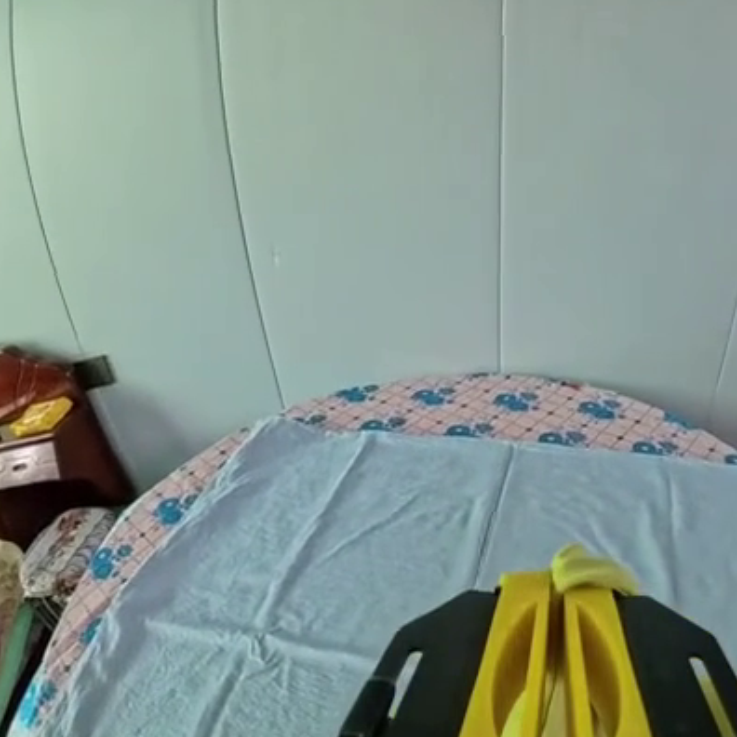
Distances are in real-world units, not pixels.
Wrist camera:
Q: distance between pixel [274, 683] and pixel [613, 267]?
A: Around 1.208 m
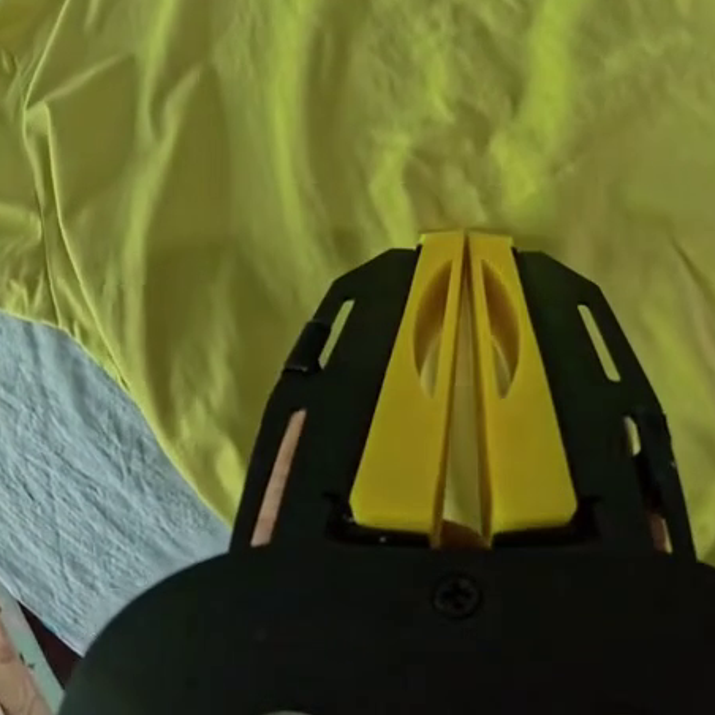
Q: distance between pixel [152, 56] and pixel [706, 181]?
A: Around 0.318 m
